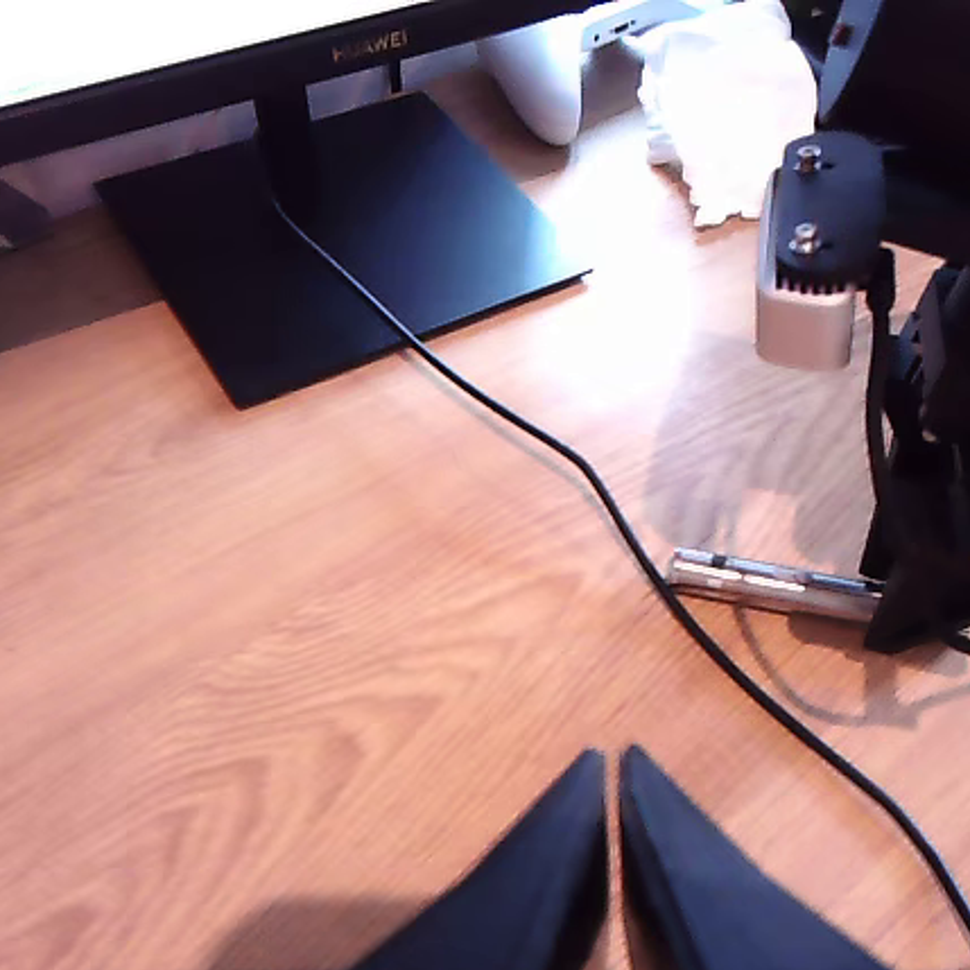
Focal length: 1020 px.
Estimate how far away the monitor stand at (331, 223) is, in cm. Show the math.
Physical size ≈ 18.2 cm
Endpoints: (162, 290), (490, 161)
Size in the image = sqrt((490 - 162)^2 + (290 - 161)^2) = 352 px
Distance from the camera = focal length * physical size / size in the image = 1020 * 18.2 / 352 = 52.7 cm
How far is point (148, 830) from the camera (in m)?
0.320
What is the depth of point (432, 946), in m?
0.085
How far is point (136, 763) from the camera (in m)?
0.333
